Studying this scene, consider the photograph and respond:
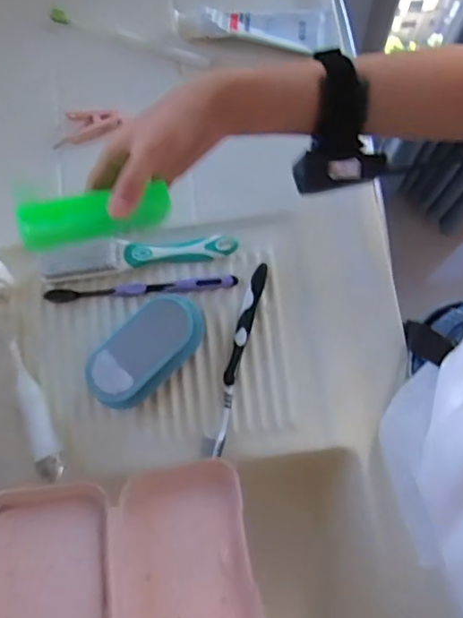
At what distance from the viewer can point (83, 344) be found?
55.0cm

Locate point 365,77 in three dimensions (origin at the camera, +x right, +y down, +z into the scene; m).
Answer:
(0.101, -0.173, 0.406)

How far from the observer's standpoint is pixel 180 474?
1.418 ft

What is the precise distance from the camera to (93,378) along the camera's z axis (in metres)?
0.492

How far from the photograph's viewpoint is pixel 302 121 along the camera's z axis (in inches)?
16.58

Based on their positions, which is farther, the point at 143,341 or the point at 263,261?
the point at 263,261

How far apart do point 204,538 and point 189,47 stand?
474mm

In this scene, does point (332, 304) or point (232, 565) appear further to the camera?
point (332, 304)

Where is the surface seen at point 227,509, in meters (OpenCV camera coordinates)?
(-0.001, 0.140, 0.424)

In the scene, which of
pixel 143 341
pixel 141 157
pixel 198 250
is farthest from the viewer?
pixel 198 250

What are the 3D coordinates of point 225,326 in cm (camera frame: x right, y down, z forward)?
(-0.4, 1.4, 53.8)

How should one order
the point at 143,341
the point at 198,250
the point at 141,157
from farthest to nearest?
the point at 198,250
the point at 143,341
the point at 141,157

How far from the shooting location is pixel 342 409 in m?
0.523

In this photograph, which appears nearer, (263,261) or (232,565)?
(232,565)

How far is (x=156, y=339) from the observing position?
49.5 cm

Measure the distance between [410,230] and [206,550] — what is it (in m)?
1.130

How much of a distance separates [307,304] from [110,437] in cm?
21.4

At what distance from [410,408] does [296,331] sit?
13.5 cm

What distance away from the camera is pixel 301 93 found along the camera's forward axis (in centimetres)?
40.3

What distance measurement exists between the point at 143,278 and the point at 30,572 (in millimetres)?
258

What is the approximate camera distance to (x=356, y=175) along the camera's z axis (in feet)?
1.418

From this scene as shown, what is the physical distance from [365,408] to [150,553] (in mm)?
221

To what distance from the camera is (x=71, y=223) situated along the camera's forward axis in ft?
1.314
